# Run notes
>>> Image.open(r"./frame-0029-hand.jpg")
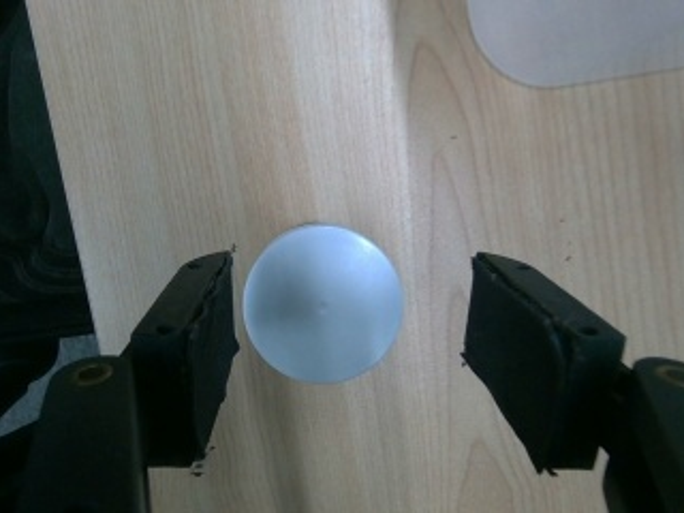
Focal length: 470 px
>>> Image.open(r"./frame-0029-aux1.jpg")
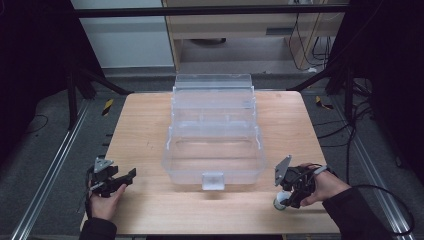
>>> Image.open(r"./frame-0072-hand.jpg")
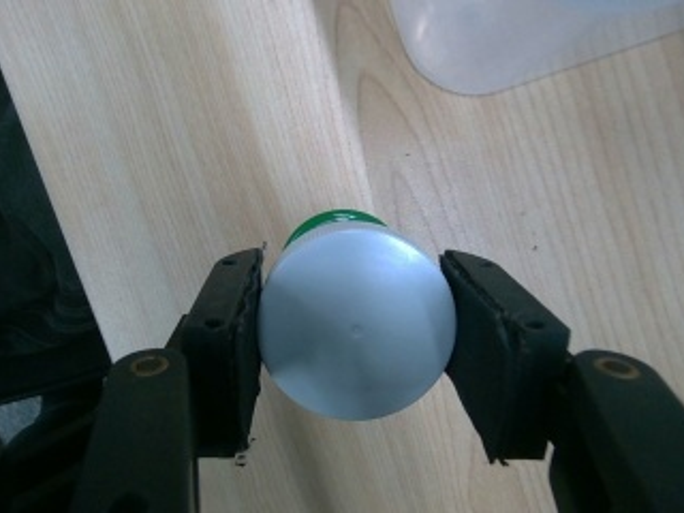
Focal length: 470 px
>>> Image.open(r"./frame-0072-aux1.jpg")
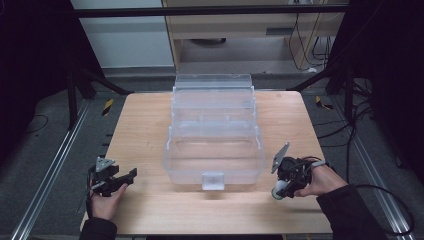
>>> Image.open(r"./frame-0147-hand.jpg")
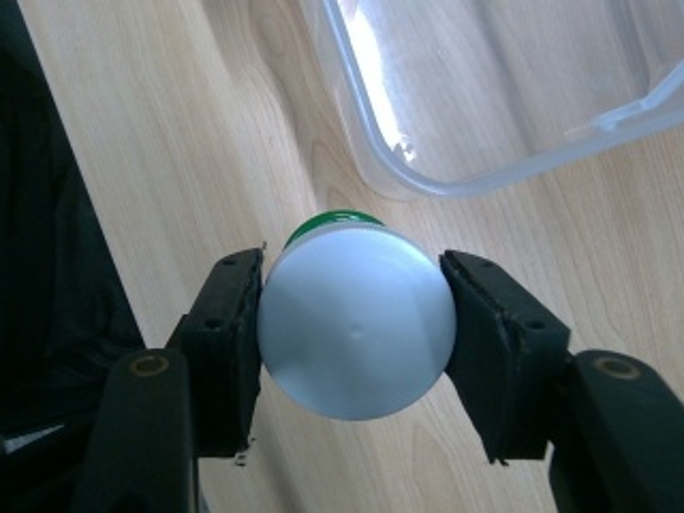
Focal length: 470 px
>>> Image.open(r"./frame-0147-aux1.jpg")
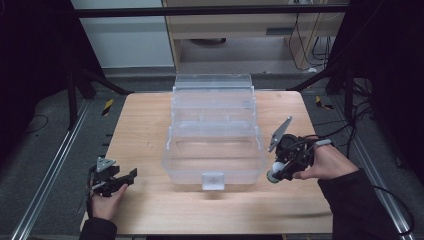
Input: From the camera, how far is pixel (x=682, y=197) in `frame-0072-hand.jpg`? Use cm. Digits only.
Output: 18.6
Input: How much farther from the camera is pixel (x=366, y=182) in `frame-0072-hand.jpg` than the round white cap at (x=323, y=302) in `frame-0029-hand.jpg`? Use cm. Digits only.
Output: 6.5
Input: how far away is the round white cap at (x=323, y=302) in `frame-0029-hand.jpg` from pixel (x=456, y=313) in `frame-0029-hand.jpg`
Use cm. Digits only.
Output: 7.5
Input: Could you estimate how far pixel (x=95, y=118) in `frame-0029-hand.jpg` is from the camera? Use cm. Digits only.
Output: 15.8
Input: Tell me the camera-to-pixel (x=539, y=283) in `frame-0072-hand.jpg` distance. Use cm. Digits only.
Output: 18.7
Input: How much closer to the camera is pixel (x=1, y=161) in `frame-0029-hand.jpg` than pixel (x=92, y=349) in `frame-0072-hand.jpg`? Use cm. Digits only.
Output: 7.5
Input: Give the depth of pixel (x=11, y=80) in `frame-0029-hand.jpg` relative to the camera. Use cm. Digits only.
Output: 22.7
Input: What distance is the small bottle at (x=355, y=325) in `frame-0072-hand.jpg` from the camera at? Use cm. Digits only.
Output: 8.8
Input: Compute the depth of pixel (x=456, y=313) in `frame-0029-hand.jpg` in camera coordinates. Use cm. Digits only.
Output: 17.5
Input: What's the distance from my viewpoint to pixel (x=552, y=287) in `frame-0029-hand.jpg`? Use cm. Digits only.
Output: 8.8
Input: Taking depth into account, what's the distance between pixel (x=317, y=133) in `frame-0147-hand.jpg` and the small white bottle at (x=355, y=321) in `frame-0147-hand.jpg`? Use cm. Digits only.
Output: 19.9
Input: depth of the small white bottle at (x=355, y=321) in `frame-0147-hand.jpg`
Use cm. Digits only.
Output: 8.7
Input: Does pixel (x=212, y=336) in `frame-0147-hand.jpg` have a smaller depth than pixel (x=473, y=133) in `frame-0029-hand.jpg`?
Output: Yes
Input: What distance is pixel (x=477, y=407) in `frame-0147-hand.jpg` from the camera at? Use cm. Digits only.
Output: 8.4
